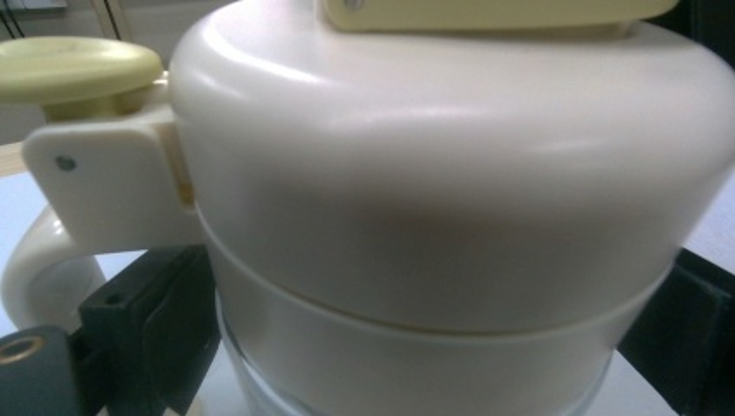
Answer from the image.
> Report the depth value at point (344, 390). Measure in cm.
6.2 cm
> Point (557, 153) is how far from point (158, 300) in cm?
6.5 cm
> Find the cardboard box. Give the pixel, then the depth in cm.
not in the image
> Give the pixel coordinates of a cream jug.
(451, 215)
